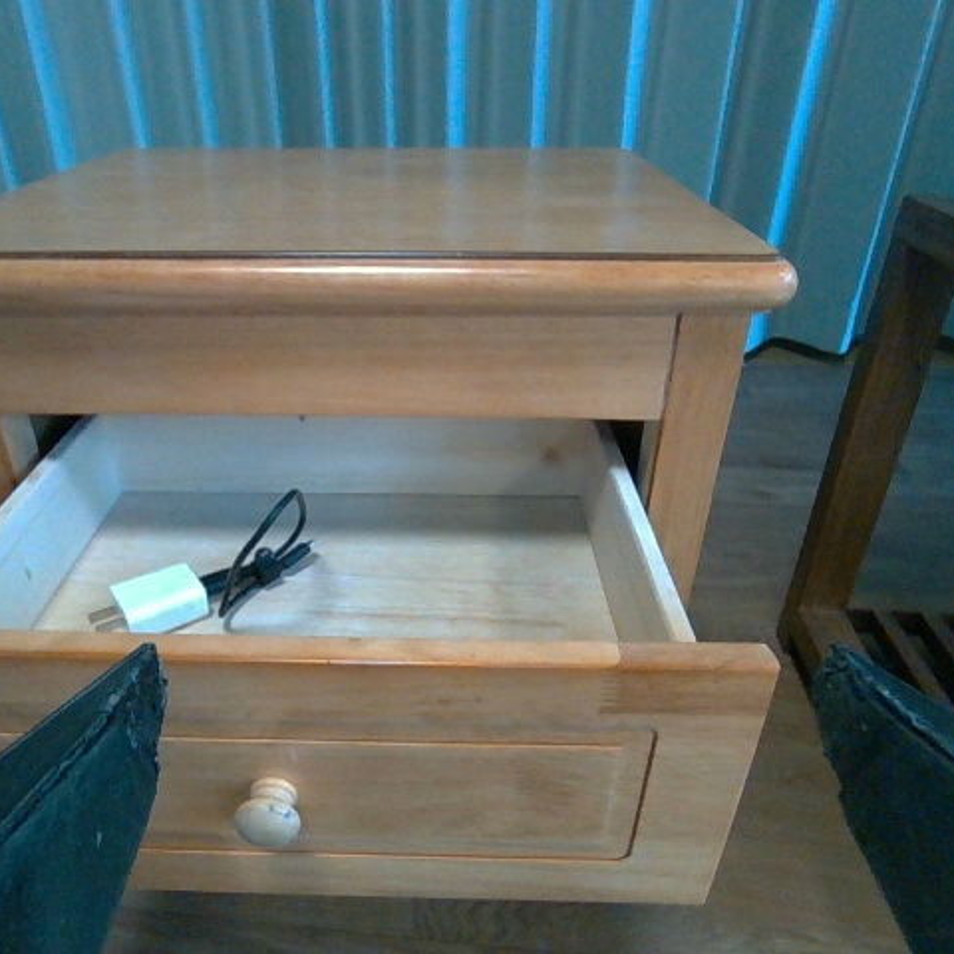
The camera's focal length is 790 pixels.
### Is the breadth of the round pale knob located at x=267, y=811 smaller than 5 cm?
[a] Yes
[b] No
[a]

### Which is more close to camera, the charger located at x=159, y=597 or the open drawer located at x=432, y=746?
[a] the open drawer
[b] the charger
[a]

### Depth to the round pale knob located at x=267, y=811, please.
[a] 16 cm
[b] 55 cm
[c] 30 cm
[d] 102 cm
[c]

